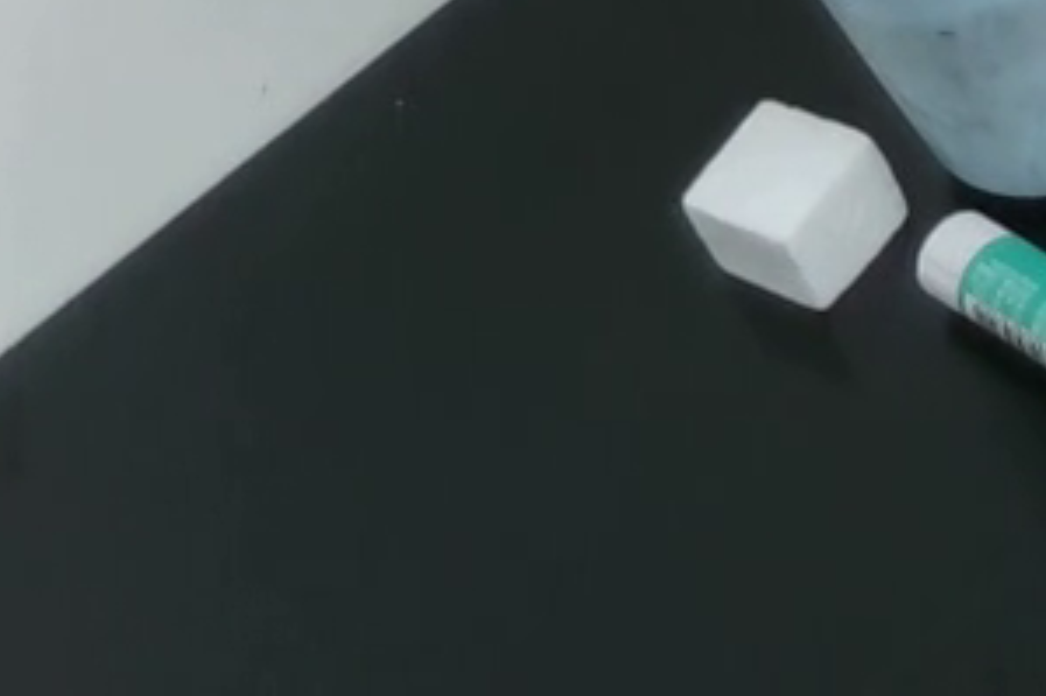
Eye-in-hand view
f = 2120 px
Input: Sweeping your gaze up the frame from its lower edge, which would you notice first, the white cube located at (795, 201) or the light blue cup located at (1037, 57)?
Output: the white cube
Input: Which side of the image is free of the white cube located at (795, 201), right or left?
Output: left
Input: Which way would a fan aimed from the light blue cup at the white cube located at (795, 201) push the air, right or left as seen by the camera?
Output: left
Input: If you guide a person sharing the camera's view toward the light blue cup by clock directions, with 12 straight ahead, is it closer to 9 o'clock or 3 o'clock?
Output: 3 o'clock
